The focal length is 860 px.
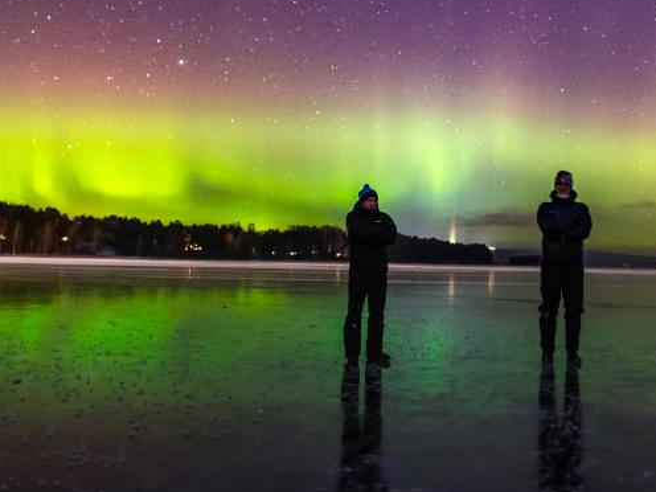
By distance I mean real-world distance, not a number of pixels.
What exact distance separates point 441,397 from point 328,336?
217 inches

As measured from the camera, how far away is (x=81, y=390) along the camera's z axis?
823cm

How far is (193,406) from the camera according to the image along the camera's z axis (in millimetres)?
7366

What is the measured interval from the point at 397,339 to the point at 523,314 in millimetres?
6825

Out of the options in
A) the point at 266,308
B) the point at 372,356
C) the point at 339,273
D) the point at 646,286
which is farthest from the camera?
the point at 339,273

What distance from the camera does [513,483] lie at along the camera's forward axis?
15.8ft

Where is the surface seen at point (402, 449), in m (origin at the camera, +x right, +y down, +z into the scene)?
(0.51, 1.29, 5.71)

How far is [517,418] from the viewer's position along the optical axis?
6666mm

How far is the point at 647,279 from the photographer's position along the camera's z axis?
5885 centimetres

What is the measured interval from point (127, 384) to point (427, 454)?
3871 mm

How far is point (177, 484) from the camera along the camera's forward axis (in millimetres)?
5032

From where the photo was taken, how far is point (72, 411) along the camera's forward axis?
723cm

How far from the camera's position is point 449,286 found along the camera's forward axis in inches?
1438

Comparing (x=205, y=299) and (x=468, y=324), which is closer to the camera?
(x=468, y=324)

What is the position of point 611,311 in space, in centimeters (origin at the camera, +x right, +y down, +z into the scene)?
(672, 159, 1985)

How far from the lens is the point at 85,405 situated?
7497 mm

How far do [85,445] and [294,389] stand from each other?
2.43 m

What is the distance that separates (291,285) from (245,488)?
95.0 ft

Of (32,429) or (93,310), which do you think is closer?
(32,429)

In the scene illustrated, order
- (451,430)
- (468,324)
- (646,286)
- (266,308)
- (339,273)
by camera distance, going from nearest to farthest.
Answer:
(451,430) → (468,324) → (266,308) → (646,286) → (339,273)

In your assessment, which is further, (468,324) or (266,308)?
(266,308)

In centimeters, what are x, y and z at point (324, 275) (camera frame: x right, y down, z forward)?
(8, 157, 4852)

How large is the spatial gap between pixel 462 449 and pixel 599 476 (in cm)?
105
